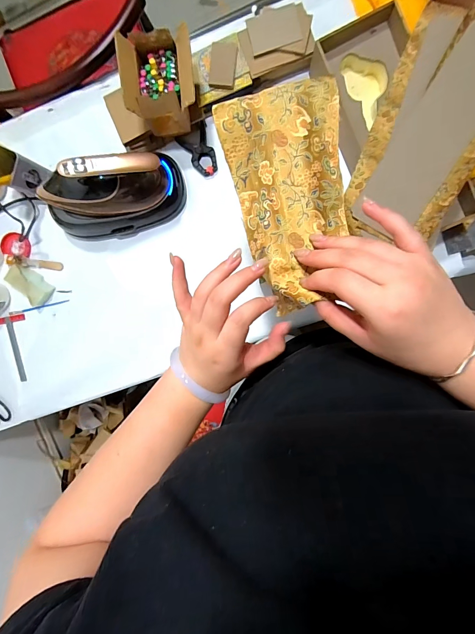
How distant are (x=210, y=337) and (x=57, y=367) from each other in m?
0.707

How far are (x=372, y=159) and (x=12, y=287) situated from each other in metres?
0.872

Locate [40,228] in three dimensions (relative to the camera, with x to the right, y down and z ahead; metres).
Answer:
(-0.480, -0.216, 0.773)

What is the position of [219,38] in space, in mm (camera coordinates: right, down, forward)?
(-36, -570, 650)

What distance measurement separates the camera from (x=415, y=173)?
2.087 feet

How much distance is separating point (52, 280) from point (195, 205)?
1.322 feet

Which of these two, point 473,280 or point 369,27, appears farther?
point 473,280

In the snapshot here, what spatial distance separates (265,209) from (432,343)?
0.193 metres

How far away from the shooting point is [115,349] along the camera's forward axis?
2.756ft

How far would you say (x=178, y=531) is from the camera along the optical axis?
0.167m

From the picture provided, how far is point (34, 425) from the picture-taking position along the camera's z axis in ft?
3.791

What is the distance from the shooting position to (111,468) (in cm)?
33.0

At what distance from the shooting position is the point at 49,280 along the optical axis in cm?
78.9

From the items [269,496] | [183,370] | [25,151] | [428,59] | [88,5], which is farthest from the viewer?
[88,5]

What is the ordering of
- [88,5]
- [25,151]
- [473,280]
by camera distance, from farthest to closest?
1. [473,280]
2. [88,5]
3. [25,151]

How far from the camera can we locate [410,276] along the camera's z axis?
24.0cm

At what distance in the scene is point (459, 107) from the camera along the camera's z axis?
0.576 metres

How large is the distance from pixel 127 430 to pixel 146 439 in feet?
0.087

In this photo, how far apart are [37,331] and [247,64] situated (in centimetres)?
78.4

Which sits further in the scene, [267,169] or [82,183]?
[82,183]

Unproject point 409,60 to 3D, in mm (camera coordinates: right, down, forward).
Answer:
(321, -478, 591)

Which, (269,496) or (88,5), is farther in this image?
(88,5)

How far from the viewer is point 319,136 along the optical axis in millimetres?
302
